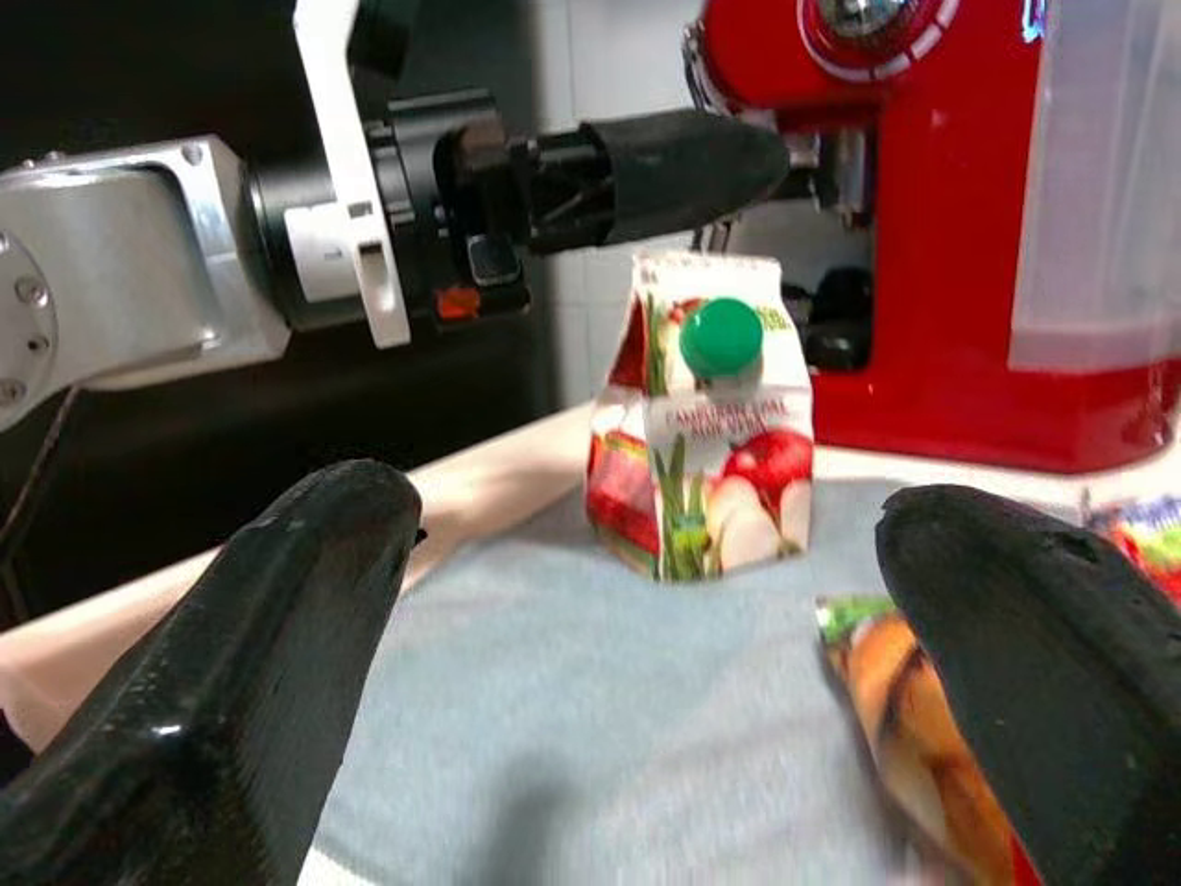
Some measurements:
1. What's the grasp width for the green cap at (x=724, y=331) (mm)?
30mm or so.
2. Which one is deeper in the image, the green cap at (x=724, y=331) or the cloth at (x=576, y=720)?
That would be the green cap.
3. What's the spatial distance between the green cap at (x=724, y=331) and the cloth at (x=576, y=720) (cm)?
Roughly 14.5cm in a straight line.
